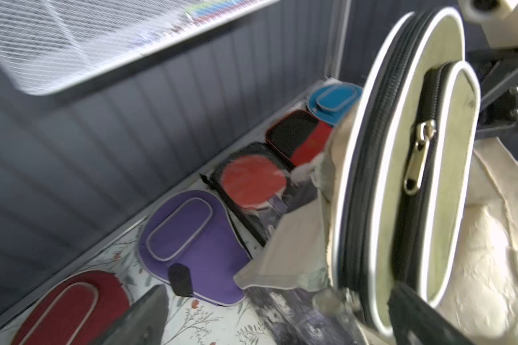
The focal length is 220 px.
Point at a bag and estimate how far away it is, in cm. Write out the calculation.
Location: (193, 253)
Opposite edges: (139, 235), (248, 254)
Span in pixels = √((248 - 139)² + (254 - 235)²) = 111 px
Actual span ≈ 24.2 cm
Distance from the camera = focal length · actual span / span in pixels = 220 · 24.2 / 111 = 48.0 cm
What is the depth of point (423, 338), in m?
0.07
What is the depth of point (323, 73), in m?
0.87
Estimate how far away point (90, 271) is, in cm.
44.0
